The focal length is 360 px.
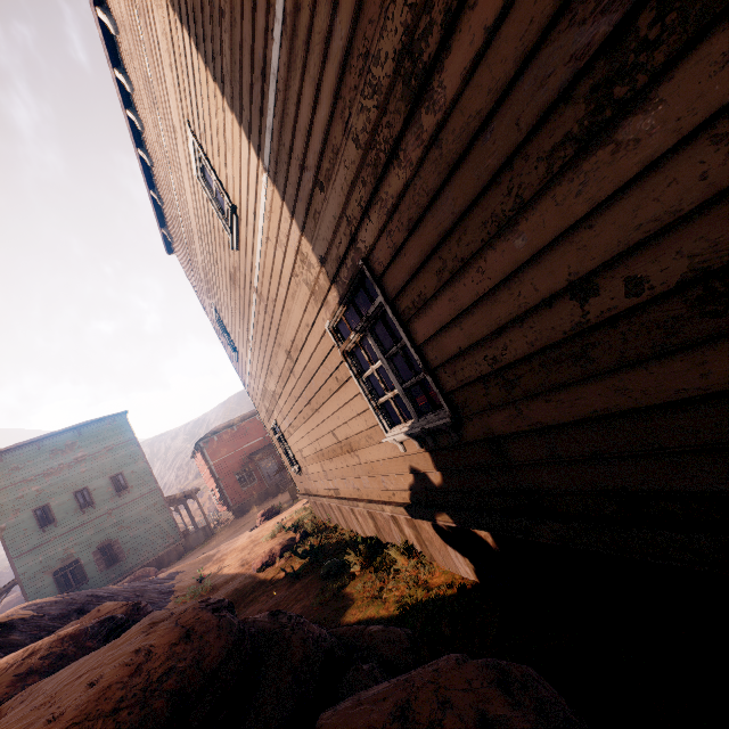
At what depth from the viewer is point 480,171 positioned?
1.83m

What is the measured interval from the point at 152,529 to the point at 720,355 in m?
30.4

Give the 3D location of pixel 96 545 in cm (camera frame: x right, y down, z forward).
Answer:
(-1682, 1132, 2286)

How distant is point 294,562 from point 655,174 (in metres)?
9.70

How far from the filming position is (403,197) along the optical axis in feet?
7.77

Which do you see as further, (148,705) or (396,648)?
(396,648)

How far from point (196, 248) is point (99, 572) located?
23.6 meters

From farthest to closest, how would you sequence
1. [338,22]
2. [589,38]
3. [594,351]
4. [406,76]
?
[338,22] → [406,76] → [594,351] → [589,38]

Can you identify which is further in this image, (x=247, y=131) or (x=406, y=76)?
(x=247, y=131)

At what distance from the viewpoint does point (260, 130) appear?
3.65 m

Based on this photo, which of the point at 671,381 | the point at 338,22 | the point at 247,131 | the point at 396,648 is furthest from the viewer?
the point at 247,131

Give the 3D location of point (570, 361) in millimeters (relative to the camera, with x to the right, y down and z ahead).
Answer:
(1045, -14, 1853)

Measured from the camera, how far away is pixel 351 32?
2.14 metres

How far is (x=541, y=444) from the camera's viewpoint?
2252 millimetres

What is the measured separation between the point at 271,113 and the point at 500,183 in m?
2.55

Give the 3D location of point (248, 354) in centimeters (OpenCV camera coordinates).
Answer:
(-299, -25, 943)

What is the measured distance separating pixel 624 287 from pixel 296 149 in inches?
113

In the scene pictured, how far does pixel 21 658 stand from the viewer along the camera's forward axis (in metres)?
5.04

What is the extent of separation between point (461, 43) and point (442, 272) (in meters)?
1.11

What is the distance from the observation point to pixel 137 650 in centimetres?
218

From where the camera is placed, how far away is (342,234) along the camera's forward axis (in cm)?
318

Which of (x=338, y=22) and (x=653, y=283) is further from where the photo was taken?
(x=338, y=22)

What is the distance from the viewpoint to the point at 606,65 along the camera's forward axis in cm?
127
